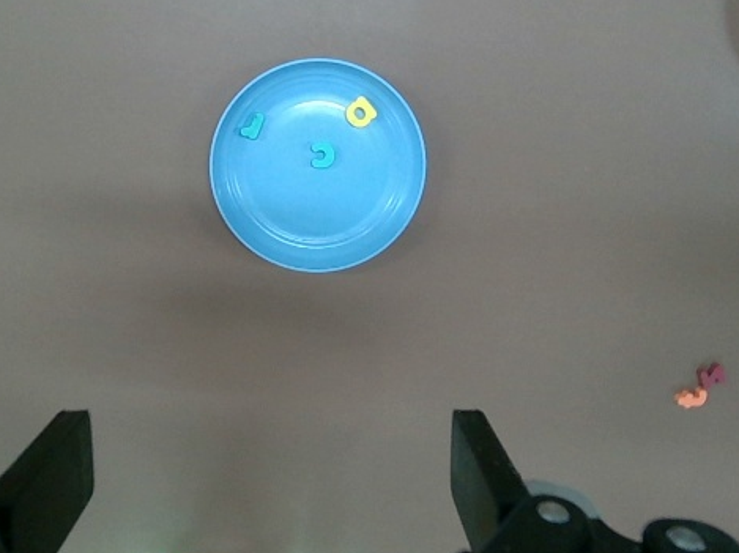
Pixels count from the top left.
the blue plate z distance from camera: 57.5 cm.
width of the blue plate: 19.7 cm.
